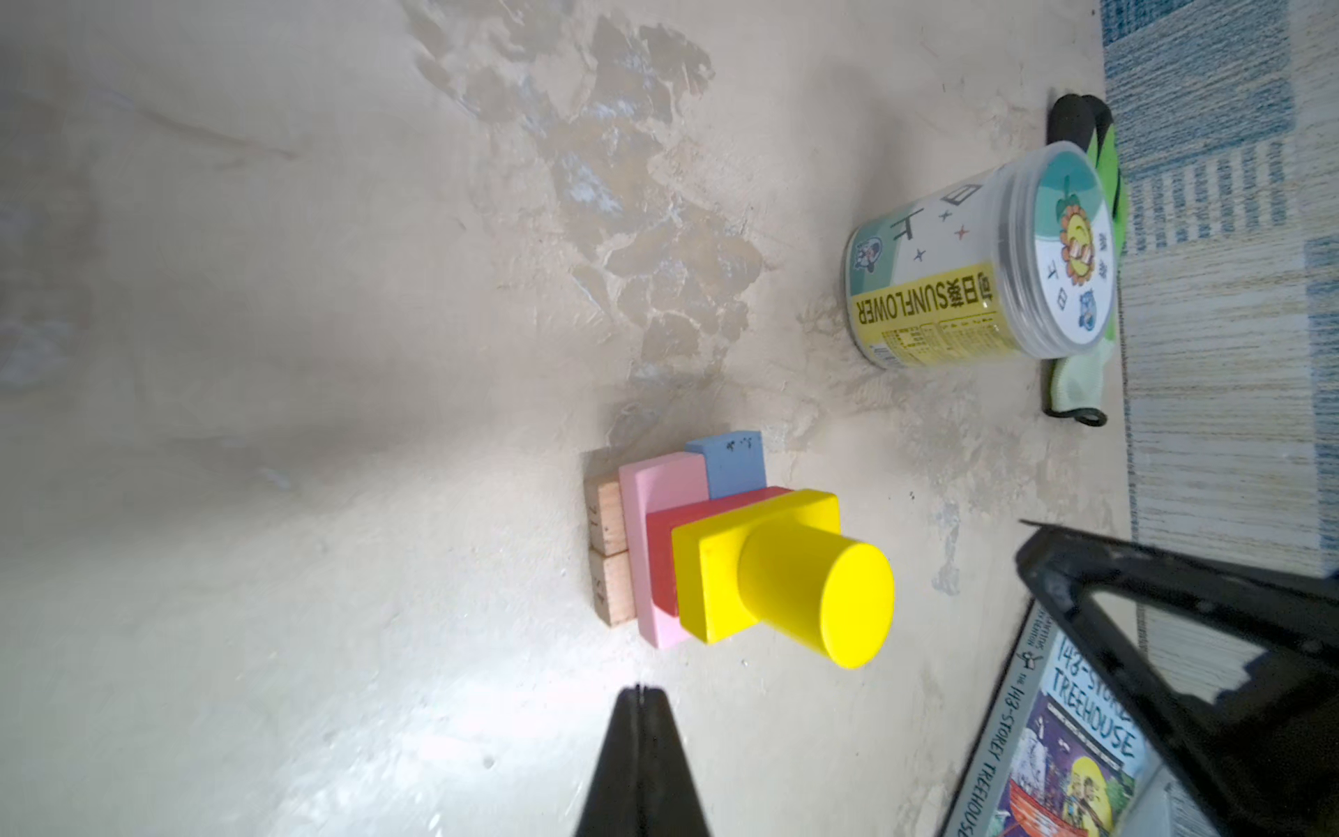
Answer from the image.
Does a band rising from the image's bottom edge touch the pink block seen at 662,483 before it touches the yellow slab seen at 713,614?
no
In a NumPy image array indexed as img[row, col] with row 0 at the top, is the row index of the pink block seen at 662,483 larger than that of the yellow slab seen at 713,614?
no
